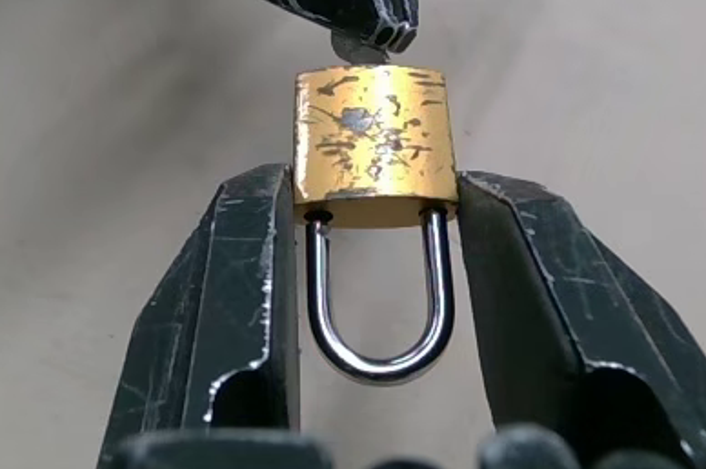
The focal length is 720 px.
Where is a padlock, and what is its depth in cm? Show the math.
Location: (373, 135)
Edges: (368, 65), (388, 382)
Size in the image = √((388 − 368)² + (382 − 65)²) = 318 px
Actual size ≈ 4.7 cm
Depth = focal length × actual size / size in the image = 720 × 4.7 / 318 = 10.6 cm
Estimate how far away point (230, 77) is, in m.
0.232
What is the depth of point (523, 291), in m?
0.072
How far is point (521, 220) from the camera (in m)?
0.079
